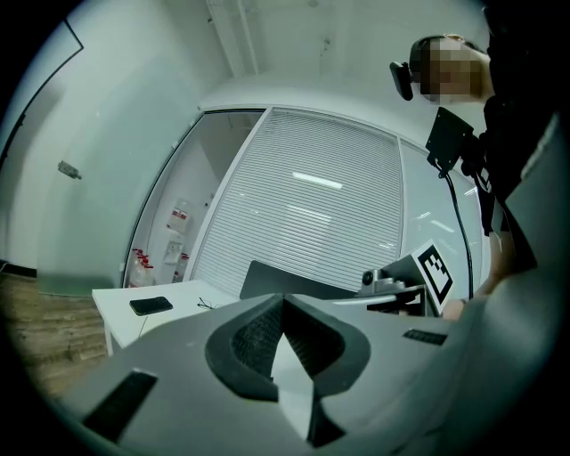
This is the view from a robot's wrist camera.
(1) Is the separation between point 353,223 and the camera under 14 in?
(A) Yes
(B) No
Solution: B
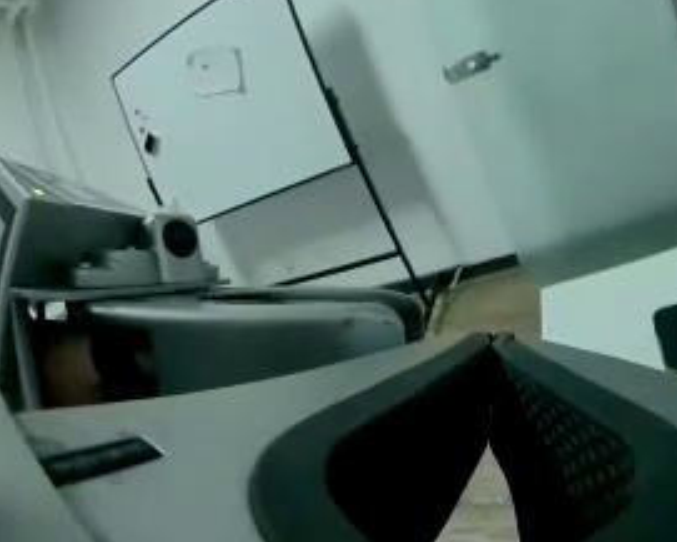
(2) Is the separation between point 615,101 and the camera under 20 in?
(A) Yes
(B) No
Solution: B
